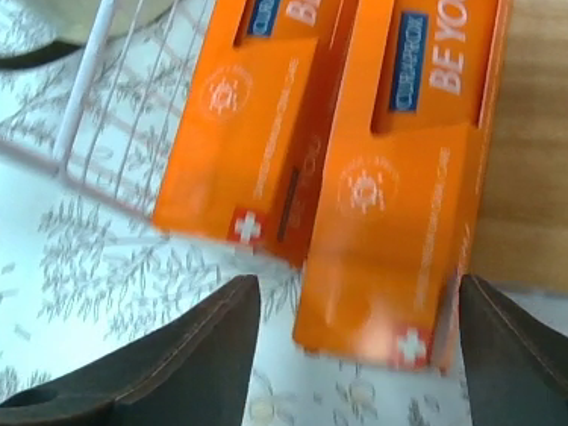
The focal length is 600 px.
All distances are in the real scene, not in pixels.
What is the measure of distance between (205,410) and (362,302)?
5.2cm

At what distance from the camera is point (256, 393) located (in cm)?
19.8

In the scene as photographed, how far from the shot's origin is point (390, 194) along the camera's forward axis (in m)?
0.15

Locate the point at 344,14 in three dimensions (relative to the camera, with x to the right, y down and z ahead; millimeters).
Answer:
(19, -61, 183)

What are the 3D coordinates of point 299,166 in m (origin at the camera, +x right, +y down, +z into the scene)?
(0.005, -0.013, 0.166)

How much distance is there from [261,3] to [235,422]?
11.9 centimetres

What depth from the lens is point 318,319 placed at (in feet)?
0.48

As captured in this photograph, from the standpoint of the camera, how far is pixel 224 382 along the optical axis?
0.12 m

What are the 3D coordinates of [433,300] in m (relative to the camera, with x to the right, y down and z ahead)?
(0.035, 0.021, 0.136)

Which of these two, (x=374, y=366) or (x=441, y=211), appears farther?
(x=374, y=366)

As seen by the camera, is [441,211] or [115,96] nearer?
[441,211]

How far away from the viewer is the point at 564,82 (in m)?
0.17

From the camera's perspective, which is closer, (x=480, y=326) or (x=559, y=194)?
(x=480, y=326)

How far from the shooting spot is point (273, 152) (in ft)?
0.53

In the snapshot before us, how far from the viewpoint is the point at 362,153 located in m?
0.15

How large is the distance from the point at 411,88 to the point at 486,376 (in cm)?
7.7

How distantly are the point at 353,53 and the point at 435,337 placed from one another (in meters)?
0.08

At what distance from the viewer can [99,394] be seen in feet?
0.26

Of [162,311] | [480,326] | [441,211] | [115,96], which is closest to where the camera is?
[480,326]

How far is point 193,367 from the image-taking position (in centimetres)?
9.7

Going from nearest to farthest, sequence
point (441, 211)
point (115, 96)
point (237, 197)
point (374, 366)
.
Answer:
point (441, 211) < point (237, 197) < point (374, 366) < point (115, 96)

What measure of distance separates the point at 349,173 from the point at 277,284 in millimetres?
66

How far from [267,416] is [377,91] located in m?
0.11
